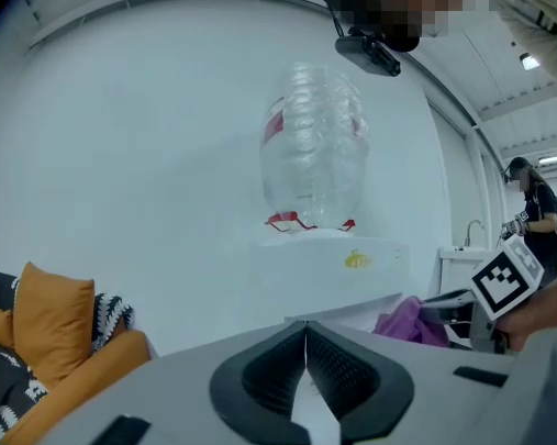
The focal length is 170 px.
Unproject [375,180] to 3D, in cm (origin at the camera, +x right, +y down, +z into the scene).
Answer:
(46.0, -21.2, 71.0)

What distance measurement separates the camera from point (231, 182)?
582 millimetres

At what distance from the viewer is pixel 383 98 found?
0.83 metres

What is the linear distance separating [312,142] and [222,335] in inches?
25.25

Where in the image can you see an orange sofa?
(62, 341)

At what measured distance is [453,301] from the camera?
143 mm

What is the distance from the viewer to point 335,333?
0.08m

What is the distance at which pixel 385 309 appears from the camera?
0.852 feet

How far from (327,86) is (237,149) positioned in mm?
383

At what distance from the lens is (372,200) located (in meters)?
0.69

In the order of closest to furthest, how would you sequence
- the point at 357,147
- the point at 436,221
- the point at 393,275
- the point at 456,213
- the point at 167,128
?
the point at 393,275, the point at 357,147, the point at 167,128, the point at 436,221, the point at 456,213

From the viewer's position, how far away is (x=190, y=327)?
48.1 cm

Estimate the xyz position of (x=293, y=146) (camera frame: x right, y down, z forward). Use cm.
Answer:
(2.7, -14.7, 30.7)

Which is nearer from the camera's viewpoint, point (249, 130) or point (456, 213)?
point (249, 130)

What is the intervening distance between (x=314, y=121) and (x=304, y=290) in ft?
1.04

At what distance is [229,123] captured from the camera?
61.3cm

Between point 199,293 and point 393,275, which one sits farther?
point 199,293

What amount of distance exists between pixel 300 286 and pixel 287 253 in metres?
0.05
